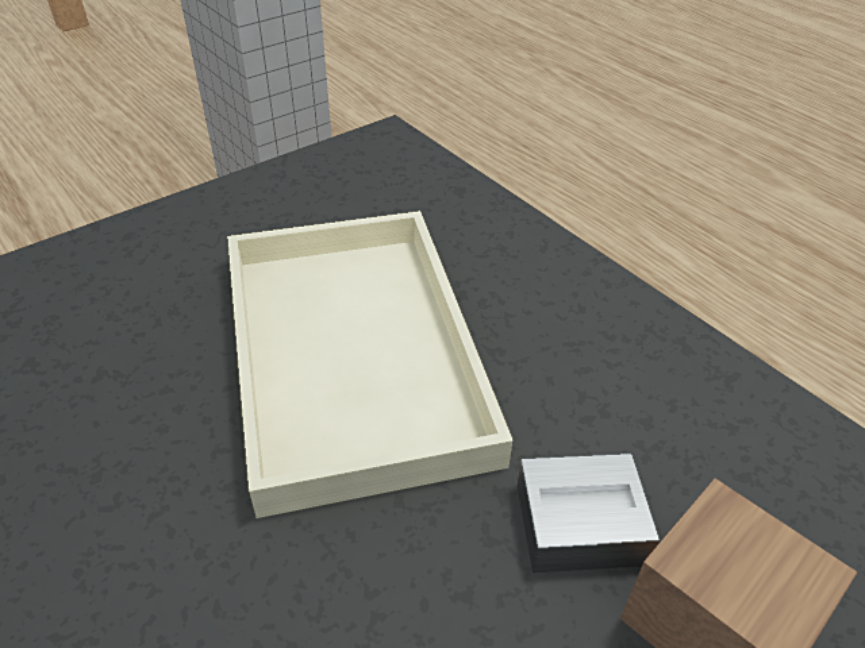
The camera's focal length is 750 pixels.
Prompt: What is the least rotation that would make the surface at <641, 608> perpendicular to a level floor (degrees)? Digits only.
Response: 0

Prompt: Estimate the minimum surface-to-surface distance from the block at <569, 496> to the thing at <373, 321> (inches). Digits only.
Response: 0.5

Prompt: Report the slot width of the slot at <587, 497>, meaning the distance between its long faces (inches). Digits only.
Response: 0.6

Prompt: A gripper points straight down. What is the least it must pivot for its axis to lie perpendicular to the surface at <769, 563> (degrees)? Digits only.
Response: 0

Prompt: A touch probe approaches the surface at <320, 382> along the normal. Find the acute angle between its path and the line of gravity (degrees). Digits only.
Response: 0

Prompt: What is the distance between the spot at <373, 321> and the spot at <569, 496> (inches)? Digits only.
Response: 8.0

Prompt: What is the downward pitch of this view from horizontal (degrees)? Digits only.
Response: 44

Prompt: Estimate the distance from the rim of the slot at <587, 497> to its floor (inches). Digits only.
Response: 0.2

